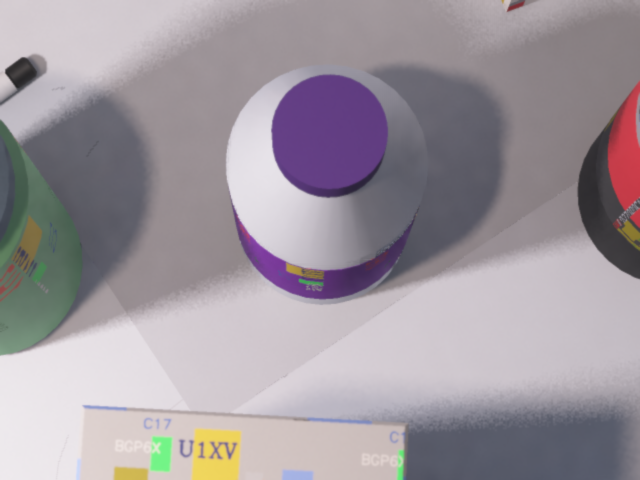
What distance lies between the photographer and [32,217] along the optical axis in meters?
0.503

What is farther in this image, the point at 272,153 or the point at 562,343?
the point at 562,343

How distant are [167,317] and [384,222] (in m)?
0.124

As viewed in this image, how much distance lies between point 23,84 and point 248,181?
0.448ft

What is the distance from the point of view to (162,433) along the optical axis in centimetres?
39.6

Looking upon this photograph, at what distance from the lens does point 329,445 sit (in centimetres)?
39.6

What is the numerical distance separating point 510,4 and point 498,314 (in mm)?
102

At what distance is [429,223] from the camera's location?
626 millimetres

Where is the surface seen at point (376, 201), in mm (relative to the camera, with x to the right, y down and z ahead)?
(15, -10, 513)

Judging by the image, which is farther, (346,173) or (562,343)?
(562,343)

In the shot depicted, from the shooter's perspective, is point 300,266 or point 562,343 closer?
point 300,266

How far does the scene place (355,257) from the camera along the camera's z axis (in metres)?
0.526

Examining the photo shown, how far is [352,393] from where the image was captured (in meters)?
0.617

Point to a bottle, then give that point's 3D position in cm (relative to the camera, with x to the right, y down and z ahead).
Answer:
(325, 182), at (0.1, -1.5, 48.7)

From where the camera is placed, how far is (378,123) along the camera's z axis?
49.0 cm

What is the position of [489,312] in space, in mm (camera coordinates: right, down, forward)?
(55, 24, 622)

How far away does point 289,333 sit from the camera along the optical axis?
62.0 centimetres

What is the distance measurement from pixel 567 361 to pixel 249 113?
0.155 meters
